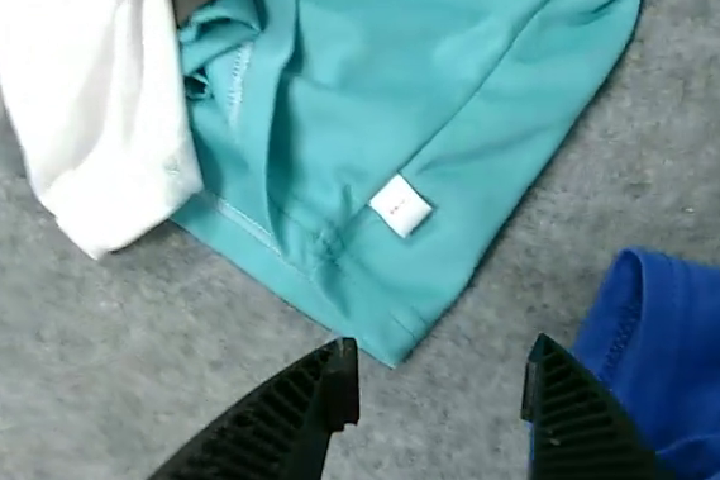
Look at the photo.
Q: I'm about to grab the small white label located at (x=399, y=204). How wide is it?
A: It's about 18 millimeters across.
Q: If I'm looking through this camera, how far away is the white shirt located at (x=84, y=76)?
A: 211 millimeters or so.
Q: How far into the scene is the small white label located at (x=399, y=204), counting from the camera?
A: It's 199 millimeters away.
